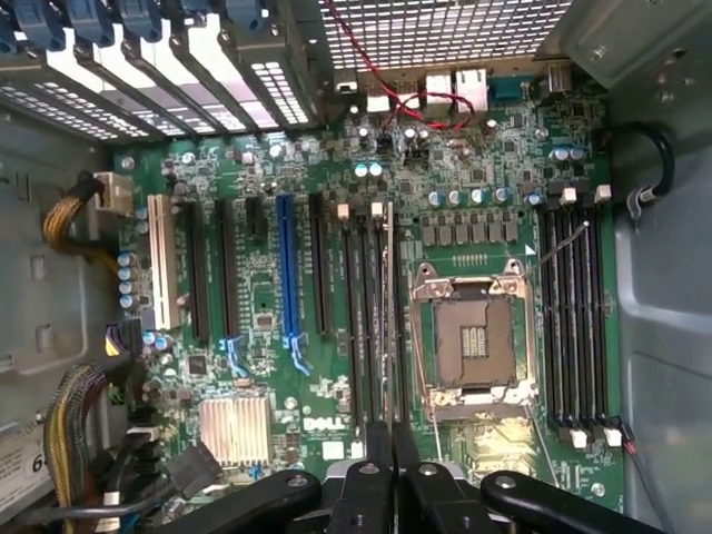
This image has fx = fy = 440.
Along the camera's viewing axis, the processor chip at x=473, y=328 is 28.0 centimeters out.
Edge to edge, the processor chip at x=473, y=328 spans 4.8 centimeters.
